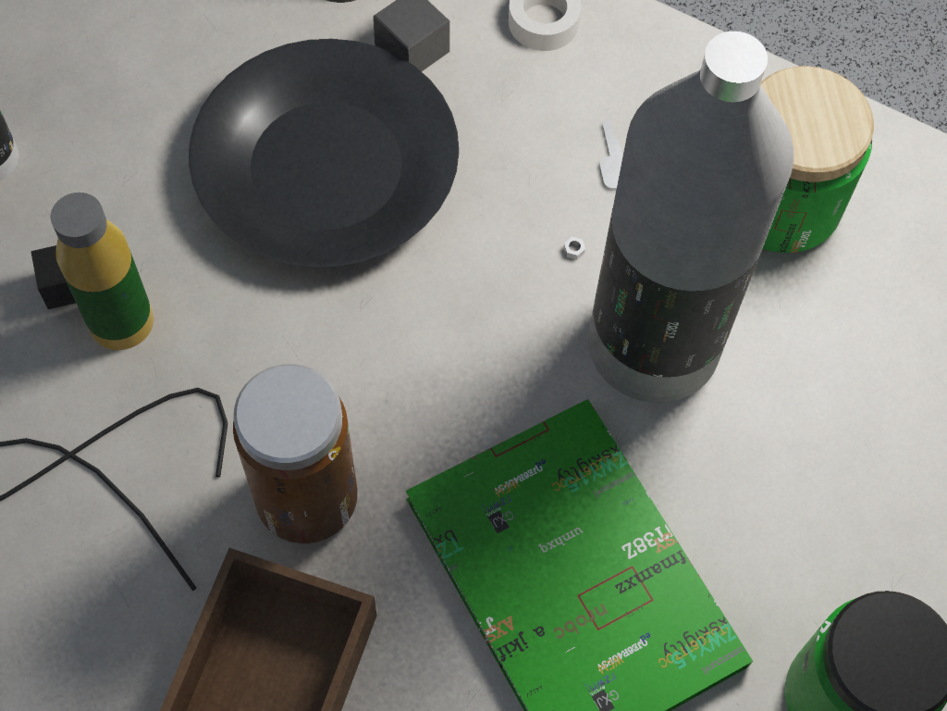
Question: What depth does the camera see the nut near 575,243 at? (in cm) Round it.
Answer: 104 centimeters

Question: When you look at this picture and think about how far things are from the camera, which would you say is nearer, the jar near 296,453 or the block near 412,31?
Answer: the jar

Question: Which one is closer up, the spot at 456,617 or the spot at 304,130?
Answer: the spot at 456,617

